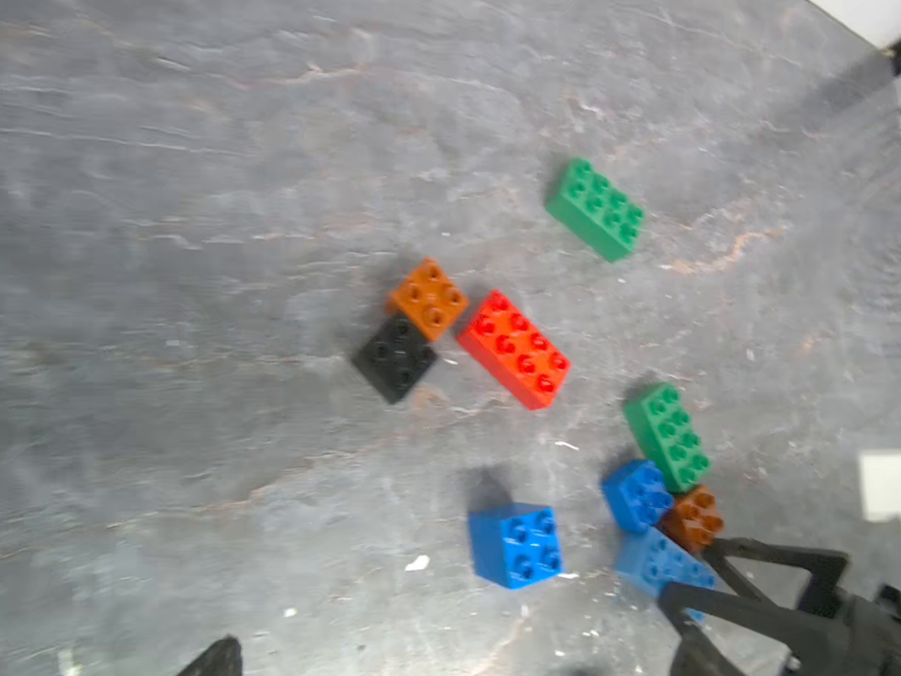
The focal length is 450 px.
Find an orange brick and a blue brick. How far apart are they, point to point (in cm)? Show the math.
Orange brick: at (428, 299), depth ≈ 23.5 cm
Blue brick: at (513, 533), depth ≈ 21.7 cm
Difference across the image ≈ 11.7 cm
Depth difference = 23.5 - 21.7 = 1.8 cm
Total distance = √(difference across the image² + depth difference²) = √(11.7² + 1.8²) = 11.8 cm
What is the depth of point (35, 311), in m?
0.182
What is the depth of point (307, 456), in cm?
21.9
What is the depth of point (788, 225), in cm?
42.3
